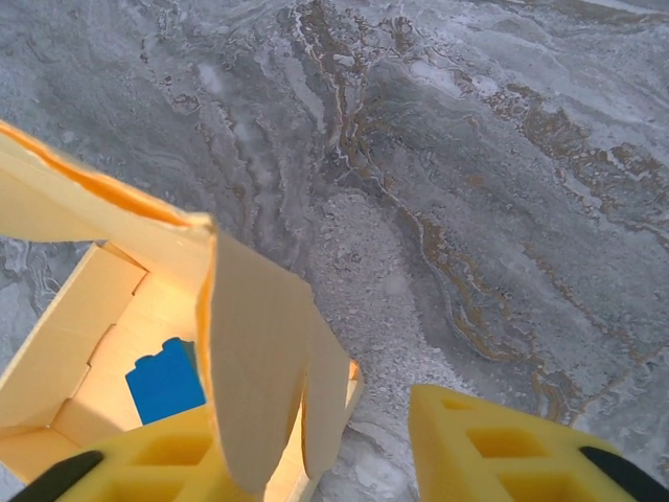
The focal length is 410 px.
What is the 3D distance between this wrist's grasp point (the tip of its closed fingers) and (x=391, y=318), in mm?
124

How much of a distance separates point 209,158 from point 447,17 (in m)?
0.185

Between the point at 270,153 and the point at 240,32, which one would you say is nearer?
the point at 270,153

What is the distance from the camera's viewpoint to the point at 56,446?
213 millimetres

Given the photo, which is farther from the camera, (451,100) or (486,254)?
(451,100)

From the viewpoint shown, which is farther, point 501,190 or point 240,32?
point 240,32

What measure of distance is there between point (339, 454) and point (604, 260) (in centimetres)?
16.3

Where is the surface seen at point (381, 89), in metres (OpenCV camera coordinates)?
(0.029, -0.104, 0.261)

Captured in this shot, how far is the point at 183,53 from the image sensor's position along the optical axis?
30.4 cm

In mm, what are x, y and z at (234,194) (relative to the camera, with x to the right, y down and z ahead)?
(-63, -36, 256)

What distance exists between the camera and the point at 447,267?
21.7cm

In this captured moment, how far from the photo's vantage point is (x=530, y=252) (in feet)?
0.694

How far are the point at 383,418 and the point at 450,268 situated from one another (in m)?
0.084

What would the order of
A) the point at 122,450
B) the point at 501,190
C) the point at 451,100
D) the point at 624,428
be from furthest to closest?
1. the point at 451,100
2. the point at 501,190
3. the point at 624,428
4. the point at 122,450

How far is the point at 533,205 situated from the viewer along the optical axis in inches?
8.63

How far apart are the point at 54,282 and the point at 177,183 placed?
0.100 m

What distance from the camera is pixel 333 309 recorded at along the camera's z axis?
22.1cm

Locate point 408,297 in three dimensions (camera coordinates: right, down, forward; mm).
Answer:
(38, 24, 216)

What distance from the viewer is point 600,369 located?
0.189 meters

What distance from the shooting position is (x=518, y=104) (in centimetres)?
24.0

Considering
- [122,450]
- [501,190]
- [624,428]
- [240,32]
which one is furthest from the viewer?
[240,32]

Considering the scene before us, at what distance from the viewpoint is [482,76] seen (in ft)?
0.823

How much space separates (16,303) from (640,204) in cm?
37.1

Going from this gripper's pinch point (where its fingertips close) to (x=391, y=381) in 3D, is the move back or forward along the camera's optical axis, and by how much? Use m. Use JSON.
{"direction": "forward", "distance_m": 0.110}

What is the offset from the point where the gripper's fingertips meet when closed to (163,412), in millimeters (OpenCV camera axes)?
(-80, 38, 92)

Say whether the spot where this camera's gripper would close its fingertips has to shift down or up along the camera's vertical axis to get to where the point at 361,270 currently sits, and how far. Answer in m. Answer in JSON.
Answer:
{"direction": "up", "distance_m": 0.025}

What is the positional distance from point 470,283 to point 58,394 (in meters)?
0.232
